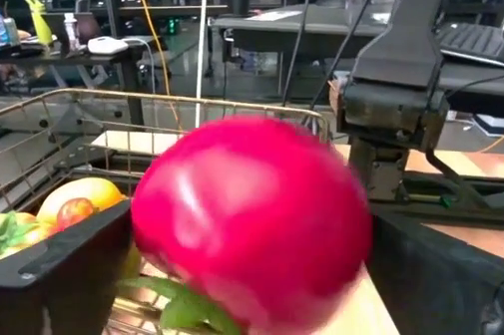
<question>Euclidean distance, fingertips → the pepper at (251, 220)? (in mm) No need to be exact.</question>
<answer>Something like 34 millimetres.</answer>
